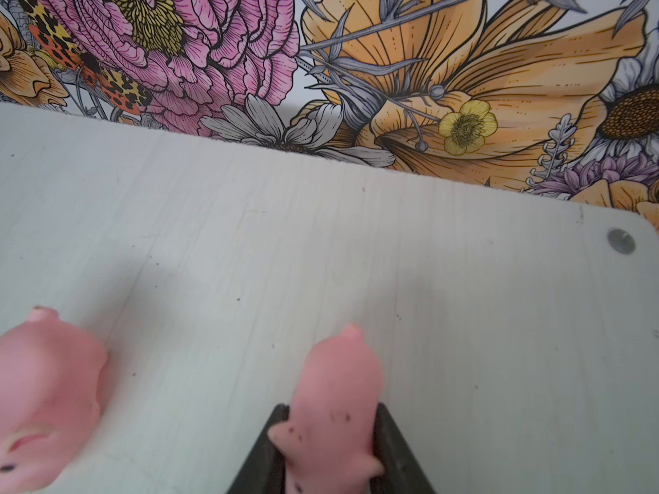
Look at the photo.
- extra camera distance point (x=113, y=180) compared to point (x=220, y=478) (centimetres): 6
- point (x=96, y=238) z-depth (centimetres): 13
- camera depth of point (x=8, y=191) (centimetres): 14
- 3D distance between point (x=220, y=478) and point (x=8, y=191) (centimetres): 17
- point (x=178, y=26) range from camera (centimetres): 32
